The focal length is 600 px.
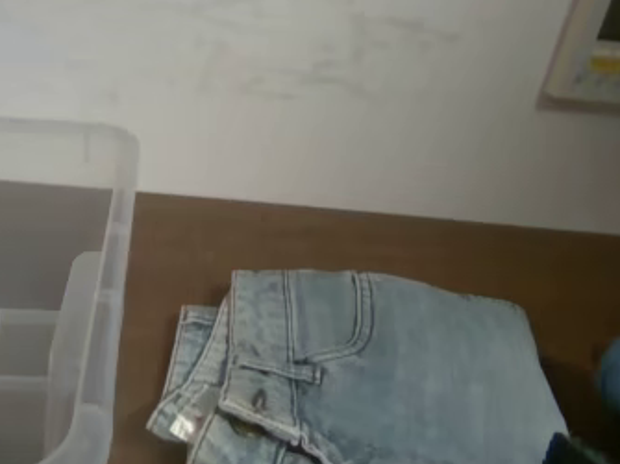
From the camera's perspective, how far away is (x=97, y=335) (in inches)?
6.74

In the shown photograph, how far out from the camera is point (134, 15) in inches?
21.36

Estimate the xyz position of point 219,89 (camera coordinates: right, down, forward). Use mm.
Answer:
(-90, -139, 587)

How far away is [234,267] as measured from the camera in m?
0.508

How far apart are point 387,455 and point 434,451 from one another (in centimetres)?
3.2

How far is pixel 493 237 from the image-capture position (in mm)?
661

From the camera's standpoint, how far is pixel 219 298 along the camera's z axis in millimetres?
458

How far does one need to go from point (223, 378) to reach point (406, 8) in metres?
0.404

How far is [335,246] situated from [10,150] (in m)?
0.320

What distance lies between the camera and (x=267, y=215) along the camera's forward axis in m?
0.617

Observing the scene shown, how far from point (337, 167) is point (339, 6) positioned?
15.7 centimetres

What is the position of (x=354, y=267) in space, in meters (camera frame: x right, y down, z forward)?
(0.037, 0.032, 0.548)

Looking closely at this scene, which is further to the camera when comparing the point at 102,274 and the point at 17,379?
the point at 17,379

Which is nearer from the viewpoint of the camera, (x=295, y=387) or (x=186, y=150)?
(x=295, y=387)

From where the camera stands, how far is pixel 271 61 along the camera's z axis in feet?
1.913

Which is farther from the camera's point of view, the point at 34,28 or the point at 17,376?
the point at 34,28

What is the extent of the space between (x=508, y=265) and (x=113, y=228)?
17.99 inches

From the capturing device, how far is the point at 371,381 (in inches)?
13.74

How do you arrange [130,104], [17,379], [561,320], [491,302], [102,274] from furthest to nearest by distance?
[130,104] → [561,320] → [491,302] → [17,379] → [102,274]

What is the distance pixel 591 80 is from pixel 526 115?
0.064 meters

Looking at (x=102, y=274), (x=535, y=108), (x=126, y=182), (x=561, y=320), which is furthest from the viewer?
(x=535, y=108)

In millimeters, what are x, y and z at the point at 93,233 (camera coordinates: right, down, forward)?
(-138, 1, 368)

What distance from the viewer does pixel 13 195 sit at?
1.136 ft
